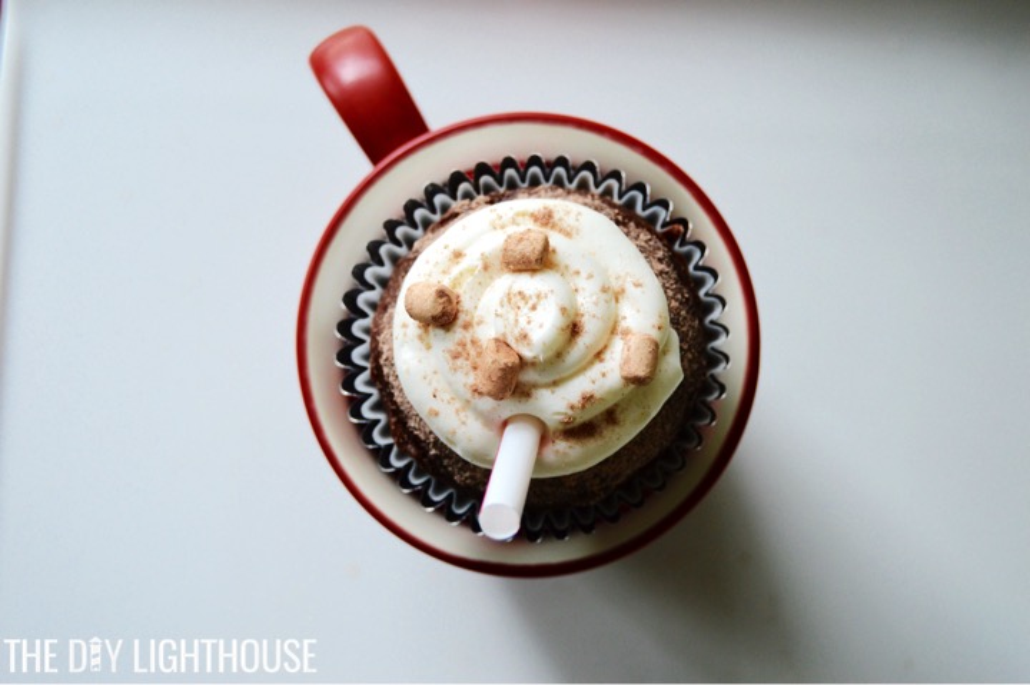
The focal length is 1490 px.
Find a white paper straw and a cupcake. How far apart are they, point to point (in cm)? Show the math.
White paper straw: pixel (511, 476), depth ~ 24.6 cm
Cupcake: pixel (532, 341), depth ~ 25.5 cm
Offset across the image ~ 2.3 cm
Depth offset = 25.5 - 24.6 = 0.9 cm
Distance = sqrt(offset across the image**2 + depth offset**2) = sqrt(2.3**2 + 0.9**2) = 2.5 cm
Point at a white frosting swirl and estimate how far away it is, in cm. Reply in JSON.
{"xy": [540, 331], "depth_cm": 25.5}
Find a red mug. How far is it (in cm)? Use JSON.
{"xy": [408, 178], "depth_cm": 28.6}
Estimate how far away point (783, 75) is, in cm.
33.5
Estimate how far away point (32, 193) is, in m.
0.335
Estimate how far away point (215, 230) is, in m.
0.331
